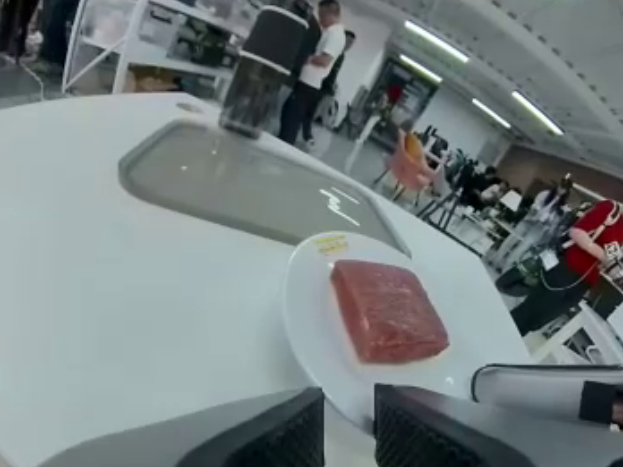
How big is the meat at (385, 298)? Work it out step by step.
Physical size ≈ 5.8 cm
Edges: (374, 264), (406, 362)
Size in the image = √((406 - 374)² + (362 - 264)²) = 103 px
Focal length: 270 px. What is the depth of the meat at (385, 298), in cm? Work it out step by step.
Distance from the camera = focal length × physical size / size in the image = 270 × 5.8 / 103 = 15.2 cm
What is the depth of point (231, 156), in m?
0.363
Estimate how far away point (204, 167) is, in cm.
30.1
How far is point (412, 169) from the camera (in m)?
3.519
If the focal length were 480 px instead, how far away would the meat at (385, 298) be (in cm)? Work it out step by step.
Distance from the camera = focal length × physical size / size in the image = 480 × 5.8 / 103 = 27.0 cm
